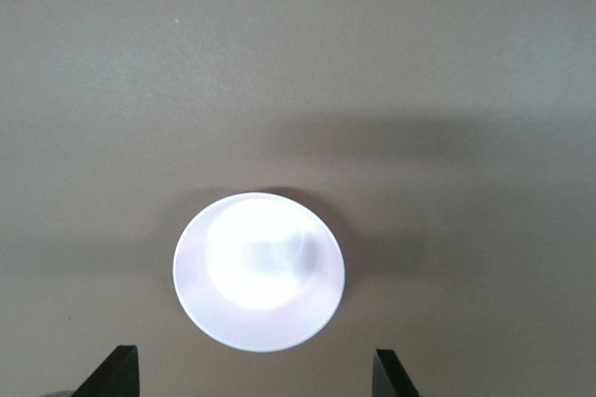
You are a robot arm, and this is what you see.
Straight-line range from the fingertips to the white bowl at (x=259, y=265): 15.6 centimeters.
